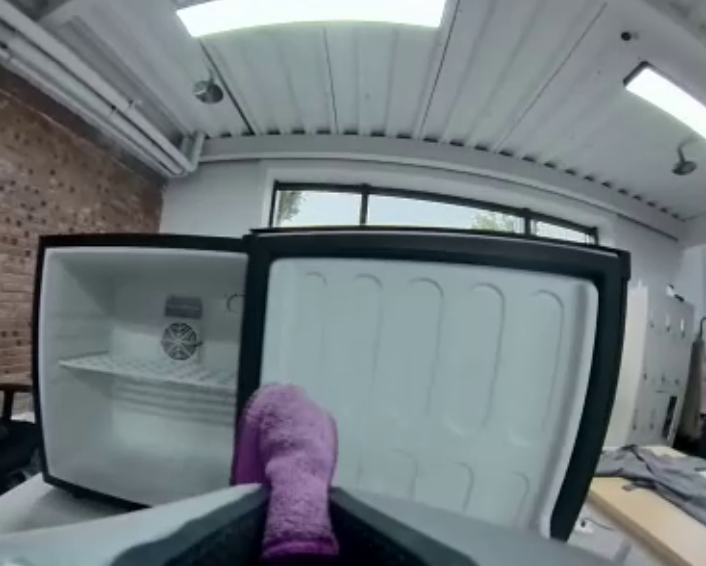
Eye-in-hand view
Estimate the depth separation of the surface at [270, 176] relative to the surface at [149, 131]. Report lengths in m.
0.86 m.
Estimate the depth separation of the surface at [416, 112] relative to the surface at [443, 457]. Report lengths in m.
1.97 m.
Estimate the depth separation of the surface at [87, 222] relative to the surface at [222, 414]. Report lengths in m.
1.12 m.
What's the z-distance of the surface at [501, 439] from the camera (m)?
0.23 m.
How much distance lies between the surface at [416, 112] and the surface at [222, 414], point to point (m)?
2.45 m.
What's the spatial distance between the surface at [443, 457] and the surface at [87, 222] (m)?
2.52 m.
